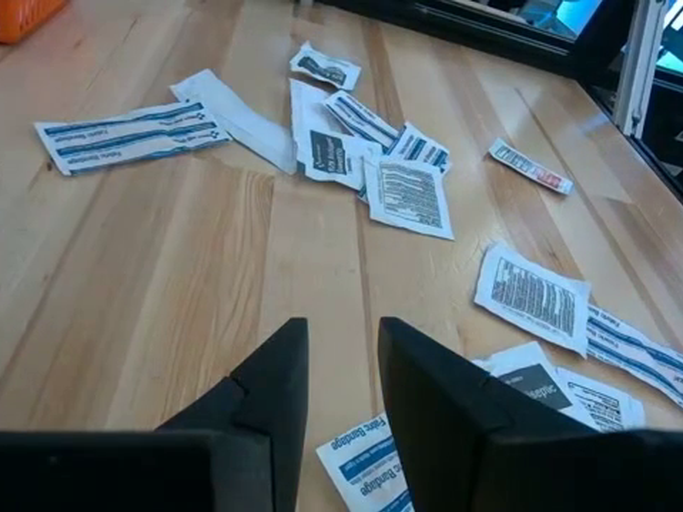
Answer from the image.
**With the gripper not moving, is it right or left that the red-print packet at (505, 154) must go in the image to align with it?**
left

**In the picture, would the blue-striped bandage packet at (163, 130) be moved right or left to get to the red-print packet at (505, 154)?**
right

